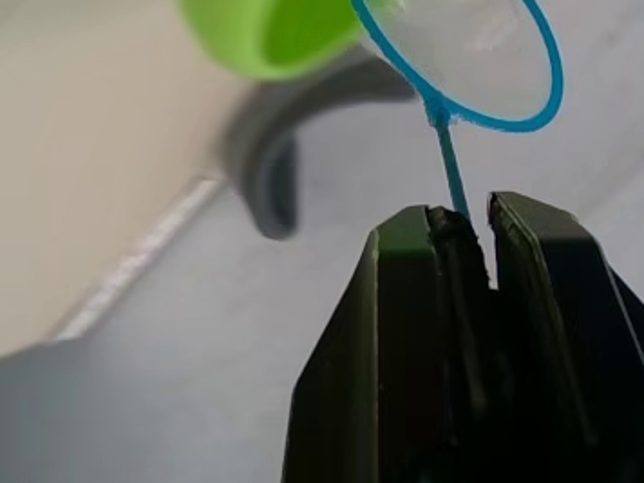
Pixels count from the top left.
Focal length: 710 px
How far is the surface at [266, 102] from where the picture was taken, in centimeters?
~51.6 cm.
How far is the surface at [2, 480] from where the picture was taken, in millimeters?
~915 mm.
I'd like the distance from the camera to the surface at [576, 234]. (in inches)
~2.9 in.
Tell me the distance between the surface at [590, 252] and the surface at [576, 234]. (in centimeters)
~0.3 cm.
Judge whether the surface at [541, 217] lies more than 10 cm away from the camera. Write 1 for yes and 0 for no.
0
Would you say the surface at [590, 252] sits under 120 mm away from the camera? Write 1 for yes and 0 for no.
1
